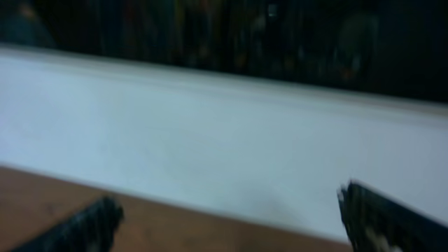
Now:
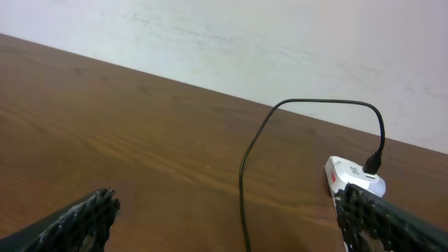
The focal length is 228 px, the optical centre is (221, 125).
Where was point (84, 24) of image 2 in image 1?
[58, 152]
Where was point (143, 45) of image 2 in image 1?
[116, 170]
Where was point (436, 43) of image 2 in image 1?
[386, 174]
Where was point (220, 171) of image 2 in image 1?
out of view
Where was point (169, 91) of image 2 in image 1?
[143, 219]
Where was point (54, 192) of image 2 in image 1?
out of view
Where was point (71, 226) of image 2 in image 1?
on the gripper
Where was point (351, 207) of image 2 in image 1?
on the gripper
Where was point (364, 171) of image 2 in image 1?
out of view
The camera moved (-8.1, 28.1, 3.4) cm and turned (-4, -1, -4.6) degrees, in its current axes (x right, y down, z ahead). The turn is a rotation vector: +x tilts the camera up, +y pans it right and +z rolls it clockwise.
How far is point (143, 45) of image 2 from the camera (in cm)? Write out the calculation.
In image 1: (116, 170)
Lens distortion: small
Without the rotation = (116, 170) rotated by (4, 1, 4.6) degrees = (119, 145)
Disparity in y = 145 − 45 = 100 px
Pixels from centre = 145 − 125 = 20 px
Depth = (focal length × move down − pixels from centre × move ahead) ÷ disparity = (228 × 28.1 − 20 × 3.4) ÷ 100 = (6406.8 − 68) ÷ 100 = 6338.8 ÷ 100 = 63.4 cm
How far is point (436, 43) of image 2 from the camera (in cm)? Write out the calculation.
In image 1: (386, 174)
Lens distortion: small
Without the rotation = (386, 174) rotated by (4, 1, 4.6) degrees = (386, 171)
Disparity in y = 171 − 43 = 128 px
Pixels from centre = 171 − 125 = 46 px
Depth = (focal length × move down − pixels from centre × move ahead) ÷ disparity = (228 × 28.1 − 46 × 3.4) ÷ 128 = (6406.8 − 156.4) ÷ 128 = 6250.4 ÷ 128 = 48.8 cm
